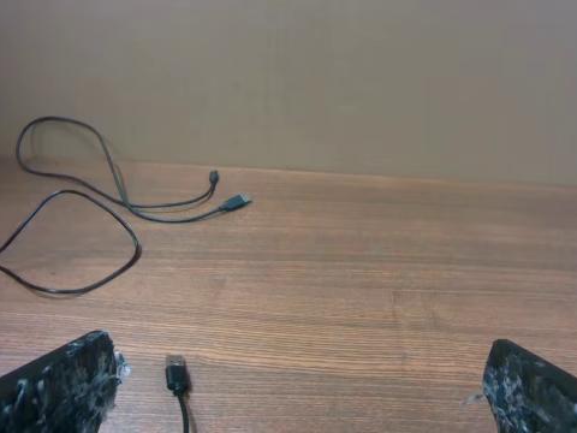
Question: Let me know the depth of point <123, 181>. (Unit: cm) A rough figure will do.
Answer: 58 cm.

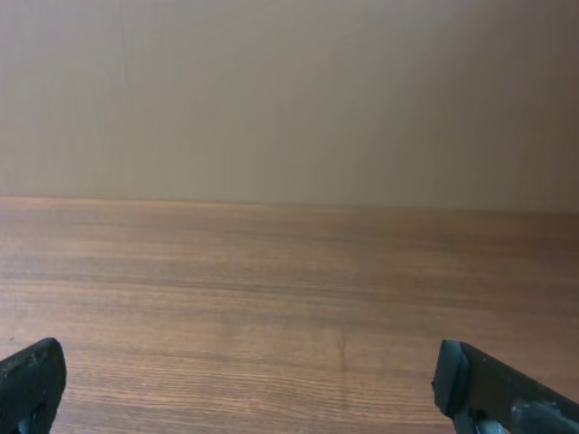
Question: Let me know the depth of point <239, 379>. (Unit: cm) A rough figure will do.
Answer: 32 cm.

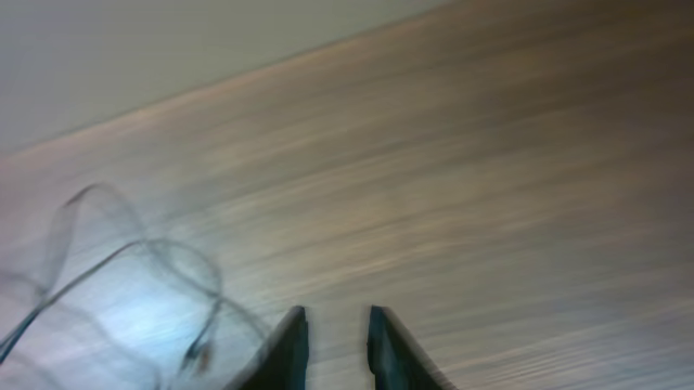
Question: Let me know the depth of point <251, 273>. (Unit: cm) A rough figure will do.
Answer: 44 cm.

